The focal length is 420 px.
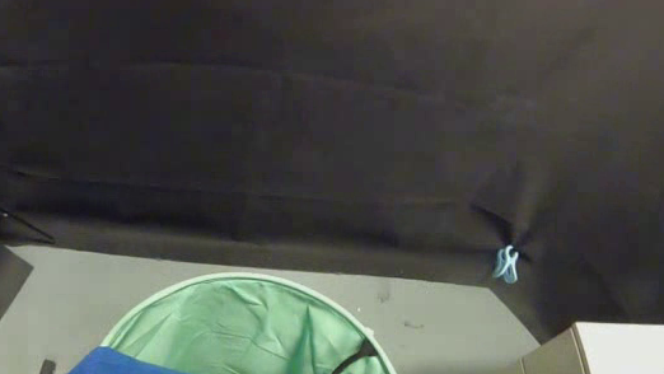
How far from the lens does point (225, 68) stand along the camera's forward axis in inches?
24.37

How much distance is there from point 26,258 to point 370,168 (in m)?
0.871

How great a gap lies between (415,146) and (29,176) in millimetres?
779

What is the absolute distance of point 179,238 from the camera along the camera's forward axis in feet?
2.948

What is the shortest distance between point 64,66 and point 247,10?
0.985 feet

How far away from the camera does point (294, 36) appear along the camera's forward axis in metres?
0.602

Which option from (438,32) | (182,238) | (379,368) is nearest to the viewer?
(379,368)

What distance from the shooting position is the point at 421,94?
0.731 meters

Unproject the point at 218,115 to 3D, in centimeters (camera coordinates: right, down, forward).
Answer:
(-18.8, -14.7, 68.4)

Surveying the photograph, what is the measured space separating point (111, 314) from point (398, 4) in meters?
0.921

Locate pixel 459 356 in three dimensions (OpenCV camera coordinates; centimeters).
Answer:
(39.6, 50.9, 104.2)

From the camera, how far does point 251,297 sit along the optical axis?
19.32 inches

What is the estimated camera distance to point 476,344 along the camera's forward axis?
1.098 metres

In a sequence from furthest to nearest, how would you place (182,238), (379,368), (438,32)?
(182,238), (438,32), (379,368)

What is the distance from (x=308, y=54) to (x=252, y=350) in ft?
1.788

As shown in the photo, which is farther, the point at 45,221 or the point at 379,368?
the point at 45,221

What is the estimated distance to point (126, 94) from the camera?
1.985ft

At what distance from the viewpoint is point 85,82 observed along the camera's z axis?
1.850 ft

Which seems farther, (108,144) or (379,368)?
(108,144)

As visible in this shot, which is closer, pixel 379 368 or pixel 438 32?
pixel 379 368

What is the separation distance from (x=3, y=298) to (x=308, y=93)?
835mm

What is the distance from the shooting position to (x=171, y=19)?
52.7 cm

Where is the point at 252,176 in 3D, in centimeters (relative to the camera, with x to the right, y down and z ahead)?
(-15.6, -2.6, 80.3)
